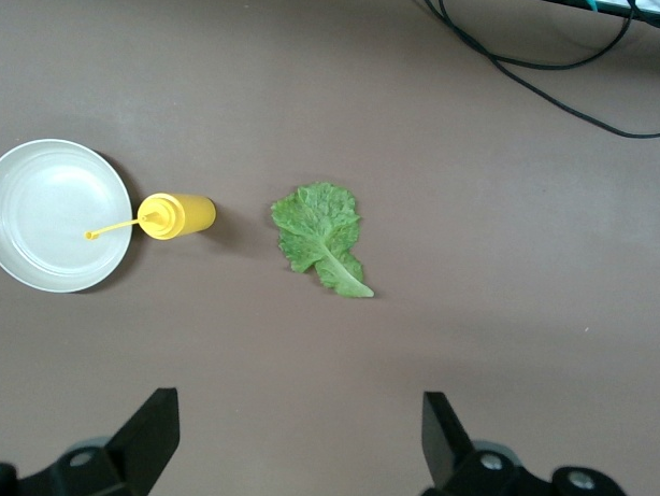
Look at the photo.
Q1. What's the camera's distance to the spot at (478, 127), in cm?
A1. Roughly 55.7 centimeters from the viewpoint.

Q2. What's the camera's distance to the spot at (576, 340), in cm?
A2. Roughly 58.8 centimeters from the viewpoint.

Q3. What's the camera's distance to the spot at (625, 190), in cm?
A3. Roughly 56.8 centimeters from the viewpoint.

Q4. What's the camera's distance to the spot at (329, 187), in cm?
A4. Roughly 55.7 centimeters from the viewpoint.

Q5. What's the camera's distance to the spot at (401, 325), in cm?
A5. Roughly 58.3 centimeters from the viewpoint.

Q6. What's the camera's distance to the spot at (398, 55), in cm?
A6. Roughly 54.6 centimeters from the viewpoint.

